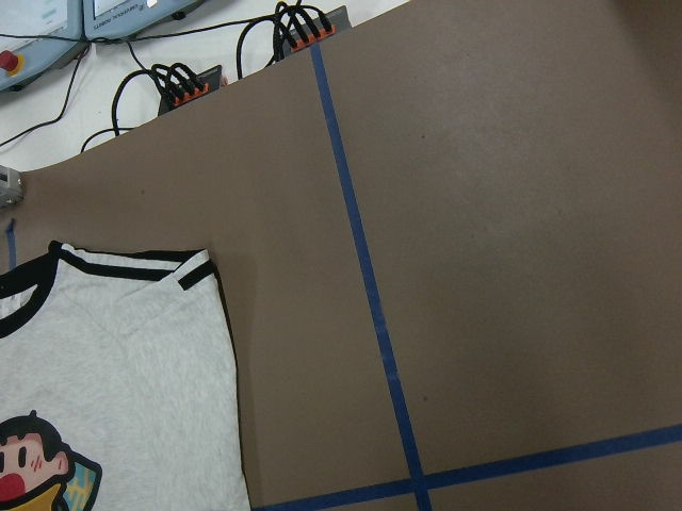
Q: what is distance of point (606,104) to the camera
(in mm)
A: It's about 377 mm away.
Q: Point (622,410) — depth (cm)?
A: The camera is 32.9 cm from point (622,410).
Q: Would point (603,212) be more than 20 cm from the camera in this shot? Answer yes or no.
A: Yes
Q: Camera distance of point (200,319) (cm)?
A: About 44.1 cm.
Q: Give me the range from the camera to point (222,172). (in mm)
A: It's roughly 487 mm from the lens.
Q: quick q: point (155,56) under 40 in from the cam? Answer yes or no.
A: Yes
